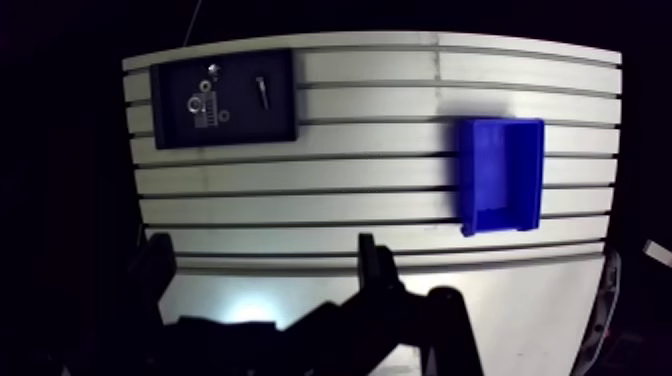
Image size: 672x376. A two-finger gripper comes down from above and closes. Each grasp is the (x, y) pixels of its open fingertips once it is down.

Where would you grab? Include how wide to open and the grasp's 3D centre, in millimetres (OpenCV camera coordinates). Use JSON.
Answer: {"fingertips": [[179, 104], [231, 95]], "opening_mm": 84, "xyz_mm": [-182, -141, 516]}

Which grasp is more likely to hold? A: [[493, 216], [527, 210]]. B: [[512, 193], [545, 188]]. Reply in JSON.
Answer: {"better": "B", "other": "too_narrow"}

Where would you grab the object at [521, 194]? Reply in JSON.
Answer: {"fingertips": [[452, 170], [482, 166]]}

